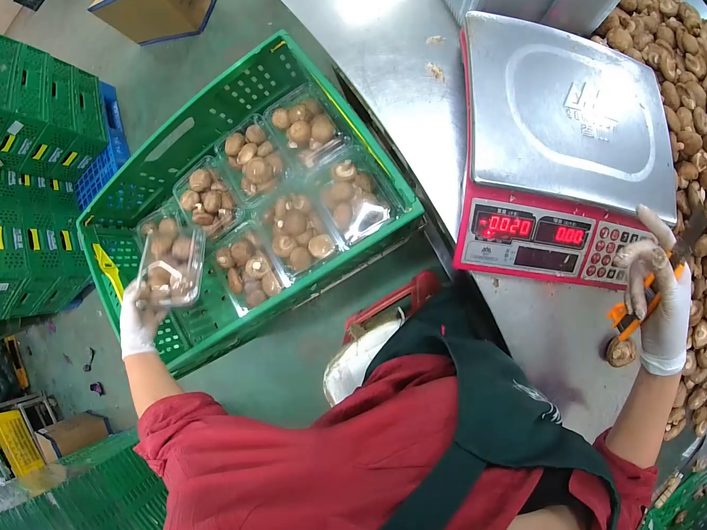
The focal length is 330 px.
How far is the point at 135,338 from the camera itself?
41.9 centimetres

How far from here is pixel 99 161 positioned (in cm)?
135.3

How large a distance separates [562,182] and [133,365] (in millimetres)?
605

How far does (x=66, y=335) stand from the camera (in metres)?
1.640

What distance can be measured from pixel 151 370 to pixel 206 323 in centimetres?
31.3

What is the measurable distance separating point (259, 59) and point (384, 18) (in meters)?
0.238

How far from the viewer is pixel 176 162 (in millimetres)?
610

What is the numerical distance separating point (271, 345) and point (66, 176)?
155.4 centimetres

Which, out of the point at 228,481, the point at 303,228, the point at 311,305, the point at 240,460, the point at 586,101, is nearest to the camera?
the point at 228,481

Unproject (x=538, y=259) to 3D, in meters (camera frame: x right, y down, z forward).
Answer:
(0.217, -0.004, 0.337)

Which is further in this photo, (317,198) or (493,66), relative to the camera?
(317,198)

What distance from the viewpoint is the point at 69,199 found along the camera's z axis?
4.363ft

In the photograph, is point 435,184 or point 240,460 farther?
point 435,184

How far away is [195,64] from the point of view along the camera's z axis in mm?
1377

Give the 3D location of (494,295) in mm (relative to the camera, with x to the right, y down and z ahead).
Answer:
(184, 41, 395)

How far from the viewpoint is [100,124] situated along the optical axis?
1311mm

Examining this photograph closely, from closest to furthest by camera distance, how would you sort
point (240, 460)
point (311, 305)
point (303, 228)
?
point (240, 460) → point (303, 228) → point (311, 305)

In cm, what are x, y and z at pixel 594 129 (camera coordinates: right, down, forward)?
(26.9, -14.0, 25.9)

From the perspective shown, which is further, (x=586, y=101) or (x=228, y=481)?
(x=586, y=101)

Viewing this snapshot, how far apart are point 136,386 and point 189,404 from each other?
0.130 metres

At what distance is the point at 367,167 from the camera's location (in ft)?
1.995

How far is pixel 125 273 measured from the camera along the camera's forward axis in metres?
0.630

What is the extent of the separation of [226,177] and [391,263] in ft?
2.523
